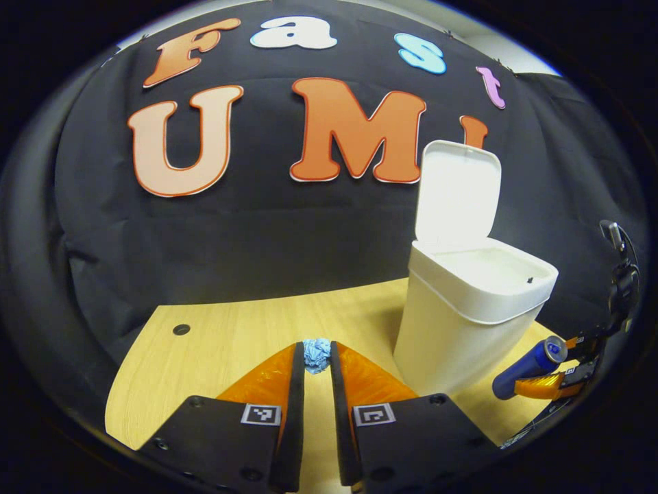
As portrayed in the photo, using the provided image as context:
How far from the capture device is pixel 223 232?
0.498 meters

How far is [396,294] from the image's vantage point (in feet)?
2.173

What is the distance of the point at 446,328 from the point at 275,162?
0.491 metres

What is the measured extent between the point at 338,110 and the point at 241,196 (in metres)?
0.330

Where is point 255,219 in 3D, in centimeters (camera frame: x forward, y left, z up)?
(50.7, 18.0, 7.6)

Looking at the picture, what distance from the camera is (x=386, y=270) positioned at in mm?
722

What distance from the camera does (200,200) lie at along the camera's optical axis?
1.436ft

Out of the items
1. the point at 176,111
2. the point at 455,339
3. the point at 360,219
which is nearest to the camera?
the point at 455,339

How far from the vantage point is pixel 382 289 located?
689mm

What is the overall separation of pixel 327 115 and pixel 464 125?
480mm

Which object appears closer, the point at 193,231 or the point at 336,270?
the point at 193,231

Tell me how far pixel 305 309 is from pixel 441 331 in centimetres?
41.9

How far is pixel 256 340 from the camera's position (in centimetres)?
47.0

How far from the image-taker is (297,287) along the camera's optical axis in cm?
65.3

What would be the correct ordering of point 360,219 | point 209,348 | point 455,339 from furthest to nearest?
1. point 360,219
2. point 209,348
3. point 455,339

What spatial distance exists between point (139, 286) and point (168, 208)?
31.9 cm

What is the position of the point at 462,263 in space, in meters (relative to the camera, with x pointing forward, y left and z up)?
(0.383, -0.272, -0.036)

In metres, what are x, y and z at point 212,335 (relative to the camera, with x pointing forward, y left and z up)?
(0.466, 0.300, -0.263)

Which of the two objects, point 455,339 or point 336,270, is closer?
point 455,339

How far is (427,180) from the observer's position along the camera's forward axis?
316mm

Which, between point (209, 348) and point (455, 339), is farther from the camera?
point (209, 348)

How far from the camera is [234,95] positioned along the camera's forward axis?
1.097ft

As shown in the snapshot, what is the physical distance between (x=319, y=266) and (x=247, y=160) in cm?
38.4
